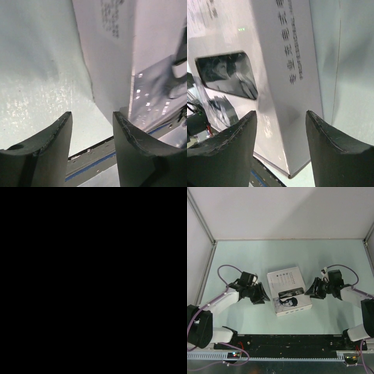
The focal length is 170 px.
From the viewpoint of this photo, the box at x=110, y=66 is 11.6 cm away.
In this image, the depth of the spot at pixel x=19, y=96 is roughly 14.1 cm.
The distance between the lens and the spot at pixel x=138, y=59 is 9.3 cm.
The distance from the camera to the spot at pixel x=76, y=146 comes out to 24.7 cm.
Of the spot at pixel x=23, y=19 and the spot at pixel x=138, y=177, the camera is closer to the spot at pixel x=138, y=177.
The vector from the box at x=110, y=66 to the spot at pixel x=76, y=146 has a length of 16.7 cm.
